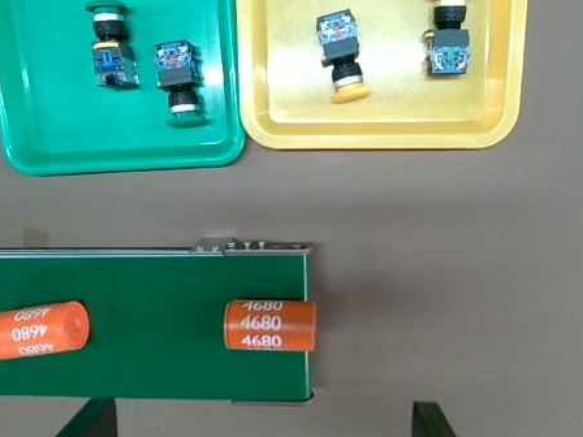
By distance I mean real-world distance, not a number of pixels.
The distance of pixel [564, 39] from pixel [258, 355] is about 42.7 centimeters.
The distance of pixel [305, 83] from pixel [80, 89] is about 23.5 centimeters.
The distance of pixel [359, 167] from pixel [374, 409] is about 27.6 centimeters.
